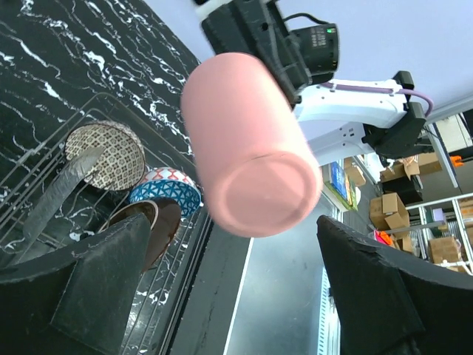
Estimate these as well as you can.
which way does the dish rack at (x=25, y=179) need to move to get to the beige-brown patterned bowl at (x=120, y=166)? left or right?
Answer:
right
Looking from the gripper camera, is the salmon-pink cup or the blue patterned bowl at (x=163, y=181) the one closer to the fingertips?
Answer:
the salmon-pink cup
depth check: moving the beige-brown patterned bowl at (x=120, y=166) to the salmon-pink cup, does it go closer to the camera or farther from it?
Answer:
closer
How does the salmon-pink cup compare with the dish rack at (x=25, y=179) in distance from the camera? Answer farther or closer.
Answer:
closer
